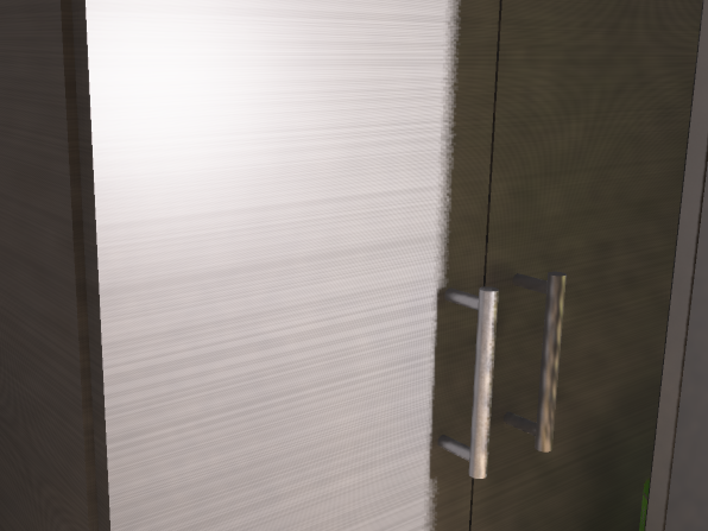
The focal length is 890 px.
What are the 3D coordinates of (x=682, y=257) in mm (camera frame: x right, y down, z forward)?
(153, -4, 425)

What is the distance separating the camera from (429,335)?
523 millimetres

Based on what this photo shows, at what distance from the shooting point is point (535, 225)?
1.855 ft

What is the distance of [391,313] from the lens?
49.9cm

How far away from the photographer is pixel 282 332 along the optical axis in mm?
452

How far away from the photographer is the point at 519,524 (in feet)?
2.033

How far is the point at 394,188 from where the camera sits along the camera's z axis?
48.2 cm

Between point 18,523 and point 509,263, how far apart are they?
0.329 m

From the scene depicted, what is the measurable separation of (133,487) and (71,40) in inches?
8.00

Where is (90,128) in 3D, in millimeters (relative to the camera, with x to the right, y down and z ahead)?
(-109, -57, 366)

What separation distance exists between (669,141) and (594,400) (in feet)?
0.629

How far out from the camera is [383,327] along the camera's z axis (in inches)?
19.58

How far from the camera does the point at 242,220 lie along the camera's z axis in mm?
423

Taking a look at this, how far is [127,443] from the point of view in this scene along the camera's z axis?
0.406 metres

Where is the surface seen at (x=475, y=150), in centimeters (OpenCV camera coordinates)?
(7.0, -6.6, 51.7)

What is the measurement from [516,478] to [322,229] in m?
0.254
